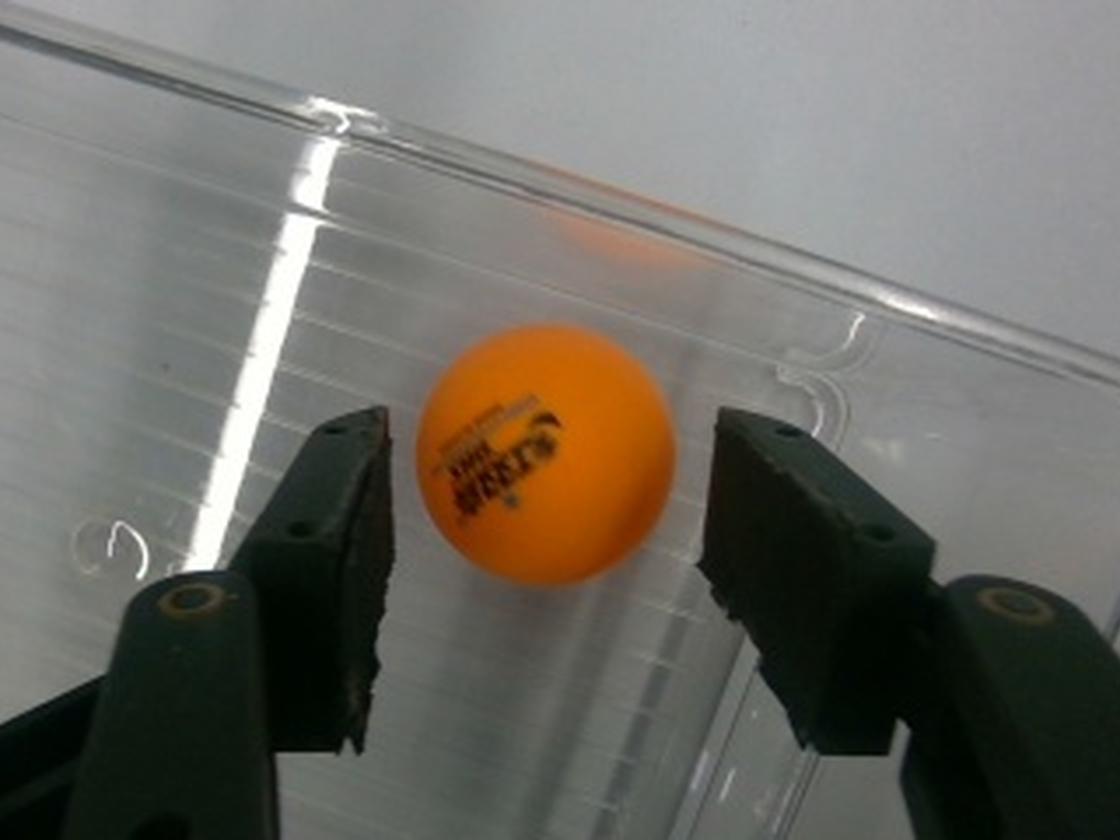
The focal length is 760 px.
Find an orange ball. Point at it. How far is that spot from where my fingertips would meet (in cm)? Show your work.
Where the fingertips would meet: at (551, 470), depth ≈ 11.4 cm
Orange ball: at (544, 446), depth ≈ 9.0 cm
Forward = object depth - fingertip depth = 9.0 - 11.4 = -2.4 cm
Right of the fingertips ≈ -0.3 cm
Down from the fingertips ≈ -0.4 cm
Straight-line distance = √(forward² + right² + down²) = √((-2.4)² + (-0.3)² + (-0.4)²) = 2.5 cm
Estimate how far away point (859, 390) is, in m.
0.146
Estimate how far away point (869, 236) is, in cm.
14.3
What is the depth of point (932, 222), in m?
0.141
